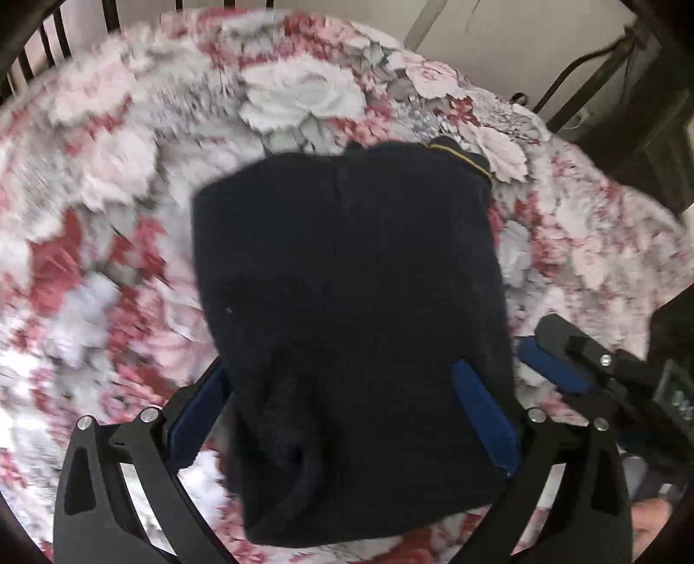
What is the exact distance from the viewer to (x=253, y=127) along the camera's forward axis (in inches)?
6.92

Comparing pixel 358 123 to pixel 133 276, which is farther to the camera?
pixel 358 123

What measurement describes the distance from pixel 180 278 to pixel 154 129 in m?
0.129

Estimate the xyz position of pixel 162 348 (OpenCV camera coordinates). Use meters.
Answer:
(-0.111, 0.038, 0.133)

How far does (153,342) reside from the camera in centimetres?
13.2

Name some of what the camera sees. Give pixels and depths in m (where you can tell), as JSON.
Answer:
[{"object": "dark navy garment", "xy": [347, 278]}, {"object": "floral cloth", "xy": [295, 96], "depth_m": 0.184}]

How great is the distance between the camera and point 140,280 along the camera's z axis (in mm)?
133

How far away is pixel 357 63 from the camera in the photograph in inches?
7.89

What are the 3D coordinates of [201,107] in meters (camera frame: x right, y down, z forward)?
(-0.115, -0.145, 0.158)

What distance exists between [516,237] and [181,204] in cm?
29.4

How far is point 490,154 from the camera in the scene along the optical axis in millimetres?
222

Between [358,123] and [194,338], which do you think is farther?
[358,123]

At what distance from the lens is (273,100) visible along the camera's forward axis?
17.9 centimetres

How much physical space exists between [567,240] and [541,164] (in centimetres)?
10.5

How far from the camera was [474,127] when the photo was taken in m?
0.229

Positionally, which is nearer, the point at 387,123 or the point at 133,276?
the point at 133,276

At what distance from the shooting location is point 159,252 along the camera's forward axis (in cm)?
13.9

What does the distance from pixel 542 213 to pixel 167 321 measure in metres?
0.371
